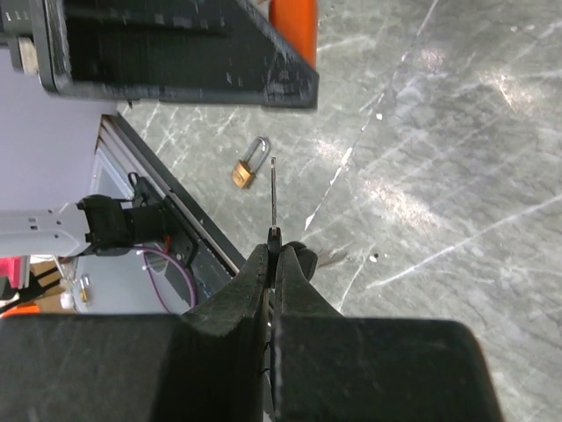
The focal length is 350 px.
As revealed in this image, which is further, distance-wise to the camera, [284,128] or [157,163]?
[157,163]

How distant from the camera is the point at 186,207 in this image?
0.567 metres

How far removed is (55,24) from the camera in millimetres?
101

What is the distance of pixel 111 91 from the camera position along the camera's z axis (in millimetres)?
109

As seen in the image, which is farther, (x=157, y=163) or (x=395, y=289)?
(x=157, y=163)

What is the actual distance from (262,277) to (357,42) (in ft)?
1.028

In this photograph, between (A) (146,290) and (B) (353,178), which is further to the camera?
(A) (146,290)

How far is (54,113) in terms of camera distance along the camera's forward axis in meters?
0.663

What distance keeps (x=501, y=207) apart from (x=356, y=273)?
15.5 cm

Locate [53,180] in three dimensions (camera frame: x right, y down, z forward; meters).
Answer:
(-0.510, -0.062, 0.744)

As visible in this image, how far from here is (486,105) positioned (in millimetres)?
277

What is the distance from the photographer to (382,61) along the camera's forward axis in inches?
12.95

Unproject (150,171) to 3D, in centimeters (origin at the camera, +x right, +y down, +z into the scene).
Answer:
(-24.9, -6.8, 62.6)

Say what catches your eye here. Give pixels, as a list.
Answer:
- key (273,193)

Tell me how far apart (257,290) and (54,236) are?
46.8cm

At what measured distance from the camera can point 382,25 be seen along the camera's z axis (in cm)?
32.5

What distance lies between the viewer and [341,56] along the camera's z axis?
0.357 m

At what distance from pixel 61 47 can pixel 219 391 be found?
107 mm
